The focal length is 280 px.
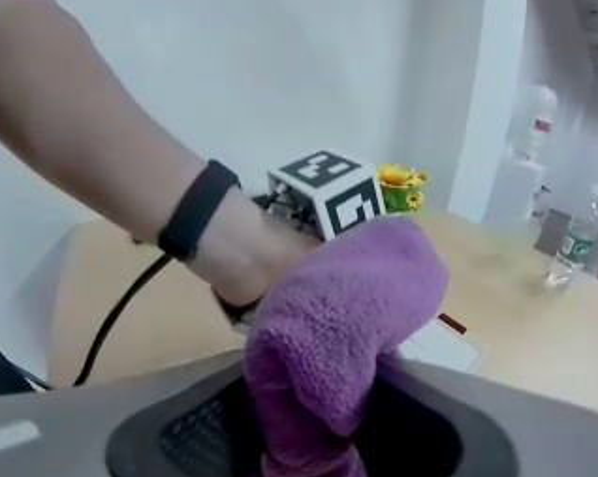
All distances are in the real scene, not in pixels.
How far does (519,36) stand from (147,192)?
1.764 metres

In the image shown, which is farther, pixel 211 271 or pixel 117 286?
pixel 117 286

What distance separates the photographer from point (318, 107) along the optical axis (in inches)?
35.51

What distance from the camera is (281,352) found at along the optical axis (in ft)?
0.264

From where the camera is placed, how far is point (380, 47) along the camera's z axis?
919mm

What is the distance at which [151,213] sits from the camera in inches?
7.28

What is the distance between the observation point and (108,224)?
2.170ft

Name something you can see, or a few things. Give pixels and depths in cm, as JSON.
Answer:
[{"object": "cloth", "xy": [328, 344], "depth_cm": 8.2}]

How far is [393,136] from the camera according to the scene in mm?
1162

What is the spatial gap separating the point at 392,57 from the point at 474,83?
0.354 m

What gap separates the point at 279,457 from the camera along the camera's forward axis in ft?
0.300

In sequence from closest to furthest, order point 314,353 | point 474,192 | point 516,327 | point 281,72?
point 314,353 < point 516,327 < point 281,72 < point 474,192

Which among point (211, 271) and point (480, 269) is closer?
point (211, 271)

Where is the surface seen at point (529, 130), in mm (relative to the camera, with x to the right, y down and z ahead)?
(1377, -633, 1328)

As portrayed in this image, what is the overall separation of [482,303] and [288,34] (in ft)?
2.830

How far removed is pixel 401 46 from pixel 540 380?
1192 millimetres

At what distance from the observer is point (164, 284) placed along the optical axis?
0.476m

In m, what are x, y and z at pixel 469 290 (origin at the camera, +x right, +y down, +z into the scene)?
(0.324, 0.104, 0.491)
